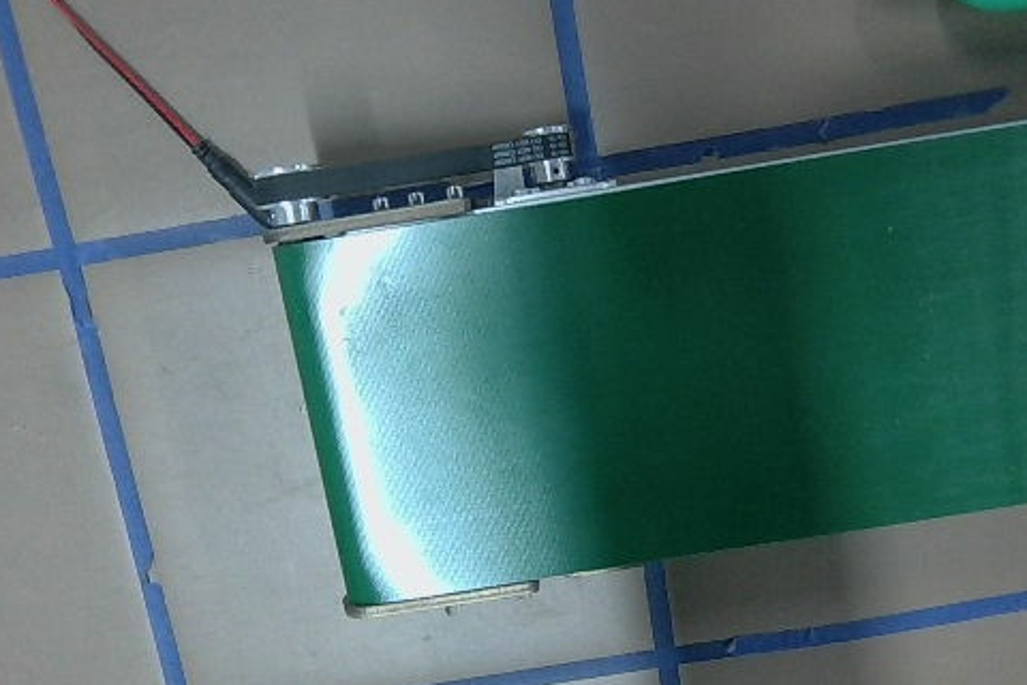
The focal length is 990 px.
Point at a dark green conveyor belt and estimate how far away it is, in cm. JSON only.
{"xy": [987, 320], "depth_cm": 38.3}
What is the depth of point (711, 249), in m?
0.38
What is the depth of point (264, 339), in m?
0.46
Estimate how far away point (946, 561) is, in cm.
47.9
